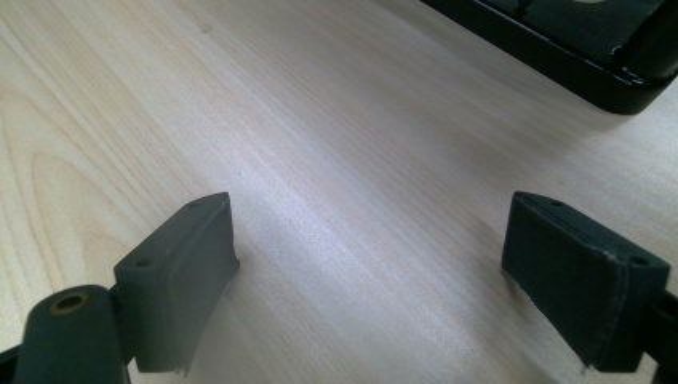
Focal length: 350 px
For this image, determine the depth of the spot at x=178, y=229.
Answer:
7.1 centimetres
If I'm looking through this camera, how far away is the spot at x=101, y=69?
Answer:
14.4 centimetres
Tell me if the spot at x=387, y=88 is beyond 6 centimetres from the camera.
Answer:
yes
depth of the spot at x=330, y=95
Answer:
13.4 centimetres
